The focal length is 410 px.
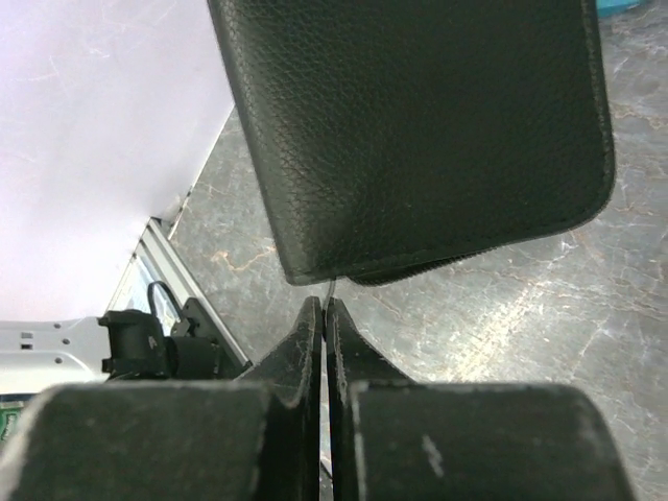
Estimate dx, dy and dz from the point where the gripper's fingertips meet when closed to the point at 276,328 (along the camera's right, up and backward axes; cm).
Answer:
(-6.1, -6.6, -31.3)

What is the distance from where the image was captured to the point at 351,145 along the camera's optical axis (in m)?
0.115

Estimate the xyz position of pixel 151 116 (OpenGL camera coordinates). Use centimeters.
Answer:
(-27.3, 20.5, -61.5)

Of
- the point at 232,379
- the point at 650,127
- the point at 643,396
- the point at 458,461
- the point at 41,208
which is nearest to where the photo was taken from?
the point at 458,461

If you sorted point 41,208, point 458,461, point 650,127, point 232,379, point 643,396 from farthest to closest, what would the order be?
point 41,208 → point 232,379 → point 650,127 → point 643,396 → point 458,461

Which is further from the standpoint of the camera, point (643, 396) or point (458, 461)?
point (643, 396)

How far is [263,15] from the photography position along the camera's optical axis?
0.113 m

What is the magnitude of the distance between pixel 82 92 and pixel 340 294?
453mm

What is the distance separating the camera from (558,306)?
287 millimetres

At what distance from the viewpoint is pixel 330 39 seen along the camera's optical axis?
0.112 meters

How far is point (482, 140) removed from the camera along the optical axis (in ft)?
0.363

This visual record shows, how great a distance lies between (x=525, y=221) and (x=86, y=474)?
11.3cm

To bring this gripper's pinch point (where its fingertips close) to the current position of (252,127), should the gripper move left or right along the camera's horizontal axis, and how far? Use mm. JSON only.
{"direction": "left", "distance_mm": 22}

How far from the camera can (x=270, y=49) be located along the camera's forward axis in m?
0.114

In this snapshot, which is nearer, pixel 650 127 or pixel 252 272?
pixel 650 127

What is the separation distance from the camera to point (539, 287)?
0.297 metres

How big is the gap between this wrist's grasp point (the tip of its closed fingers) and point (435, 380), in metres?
0.221

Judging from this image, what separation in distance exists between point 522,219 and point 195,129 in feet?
2.078

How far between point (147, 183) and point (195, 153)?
96 mm

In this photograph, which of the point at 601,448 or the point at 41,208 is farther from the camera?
the point at 41,208

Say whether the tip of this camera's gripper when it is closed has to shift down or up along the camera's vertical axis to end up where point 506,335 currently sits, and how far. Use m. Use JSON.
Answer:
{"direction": "down", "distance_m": 0.042}

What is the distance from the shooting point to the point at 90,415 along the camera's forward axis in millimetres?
33

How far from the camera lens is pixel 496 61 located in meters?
0.108

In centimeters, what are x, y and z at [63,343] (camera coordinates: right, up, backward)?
(-24.0, -8.3, -36.1)

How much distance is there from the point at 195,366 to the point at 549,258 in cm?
38.0

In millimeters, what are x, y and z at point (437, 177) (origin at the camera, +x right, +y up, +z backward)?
(29, 20, -114)

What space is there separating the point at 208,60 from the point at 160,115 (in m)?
0.112
